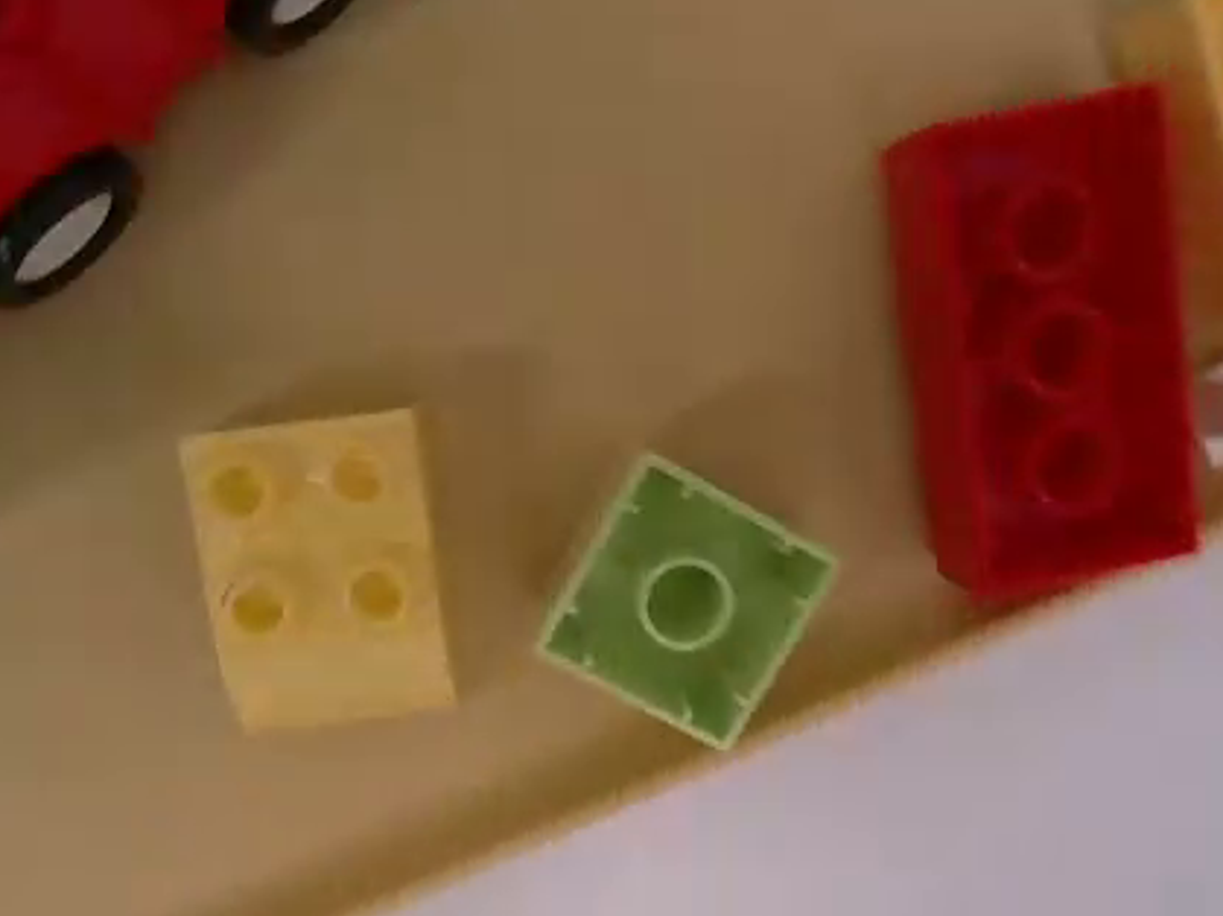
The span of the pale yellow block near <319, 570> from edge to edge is 3 centimetres.
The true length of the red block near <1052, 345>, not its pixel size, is 7 centimetres.
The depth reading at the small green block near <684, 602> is 17 centimetres.
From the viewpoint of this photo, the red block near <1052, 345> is 16 centimetres away.
